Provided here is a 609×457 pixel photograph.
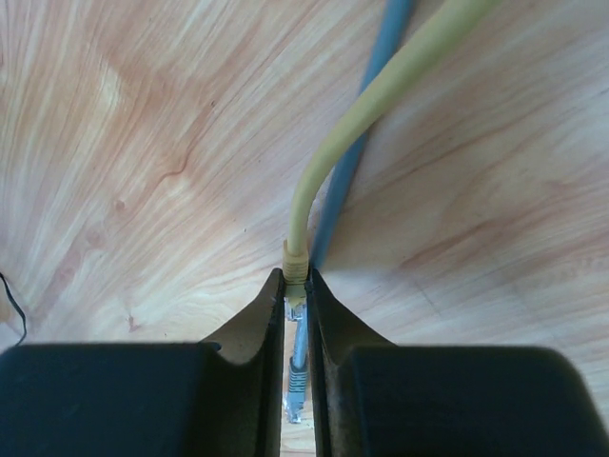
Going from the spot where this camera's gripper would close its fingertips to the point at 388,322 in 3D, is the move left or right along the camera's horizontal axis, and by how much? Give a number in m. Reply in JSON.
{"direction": "right", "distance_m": 0.037}

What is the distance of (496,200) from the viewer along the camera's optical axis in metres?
0.106

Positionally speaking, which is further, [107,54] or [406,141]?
[107,54]

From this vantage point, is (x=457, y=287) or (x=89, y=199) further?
(x=89, y=199)

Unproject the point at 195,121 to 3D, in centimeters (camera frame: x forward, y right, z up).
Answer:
(14.5, -4.1, 4.2)

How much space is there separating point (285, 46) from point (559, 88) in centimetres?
7.5

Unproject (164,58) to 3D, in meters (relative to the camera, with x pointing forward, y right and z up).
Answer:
(0.136, -0.051, 0.063)

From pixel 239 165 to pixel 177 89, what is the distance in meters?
0.037

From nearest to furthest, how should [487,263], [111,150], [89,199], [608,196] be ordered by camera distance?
[608,196] < [487,263] < [111,150] < [89,199]

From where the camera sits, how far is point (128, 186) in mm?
187

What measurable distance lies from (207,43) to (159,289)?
0.501 feet

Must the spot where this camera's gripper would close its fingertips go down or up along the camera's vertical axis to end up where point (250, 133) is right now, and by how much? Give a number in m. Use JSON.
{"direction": "up", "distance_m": 0.054}

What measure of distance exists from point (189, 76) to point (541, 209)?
12.4cm

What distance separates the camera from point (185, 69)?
0.442 ft

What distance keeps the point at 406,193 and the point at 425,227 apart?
13 millimetres

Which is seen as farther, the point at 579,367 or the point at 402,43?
the point at 579,367

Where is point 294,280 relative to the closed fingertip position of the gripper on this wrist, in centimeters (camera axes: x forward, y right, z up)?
(-1.1, -0.1, 0.0)

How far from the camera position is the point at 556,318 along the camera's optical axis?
115 millimetres

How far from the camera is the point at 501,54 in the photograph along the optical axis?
89mm

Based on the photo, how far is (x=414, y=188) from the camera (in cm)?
11.6

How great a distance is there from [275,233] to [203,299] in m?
0.078

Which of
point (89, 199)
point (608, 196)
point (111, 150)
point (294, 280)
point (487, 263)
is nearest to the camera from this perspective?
point (608, 196)

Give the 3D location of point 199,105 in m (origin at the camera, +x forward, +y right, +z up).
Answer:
(0.140, -0.038, 0.046)

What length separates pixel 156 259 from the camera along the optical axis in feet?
0.688

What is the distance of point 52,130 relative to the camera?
195mm

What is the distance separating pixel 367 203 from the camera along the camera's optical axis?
0.127 metres

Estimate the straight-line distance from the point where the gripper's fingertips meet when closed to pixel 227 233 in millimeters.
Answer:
42
